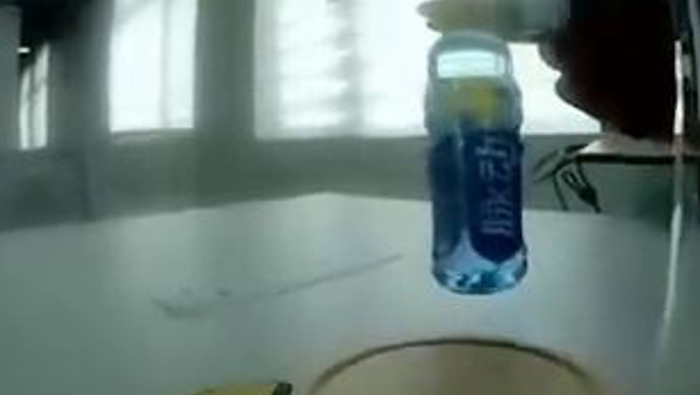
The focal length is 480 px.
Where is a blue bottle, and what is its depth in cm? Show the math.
Location: (473, 97)
Opposite edges: (470, 32), (478, 292)
Span in pixels = √((478 − 470)² + (292 − 32)²) = 260 px
Physical span ≈ 18.1 cm
Distance = focal length × physical span / span in pixels = 480 × 18.1 / 260 = 33.4 cm
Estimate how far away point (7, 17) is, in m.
3.757
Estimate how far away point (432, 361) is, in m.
0.282
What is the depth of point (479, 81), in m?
0.314
